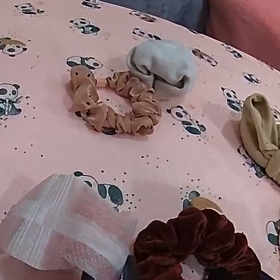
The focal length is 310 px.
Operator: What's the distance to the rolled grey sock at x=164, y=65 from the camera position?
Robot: 23.5 centimetres.
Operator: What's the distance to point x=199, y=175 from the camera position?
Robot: 22.2 centimetres.
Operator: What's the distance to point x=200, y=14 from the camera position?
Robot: 69.8 centimetres.
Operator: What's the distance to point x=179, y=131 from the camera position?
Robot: 24.5 centimetres.
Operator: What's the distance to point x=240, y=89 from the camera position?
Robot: 34.2 centimetres.
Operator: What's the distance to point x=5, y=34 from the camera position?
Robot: 26.4 centimetres.
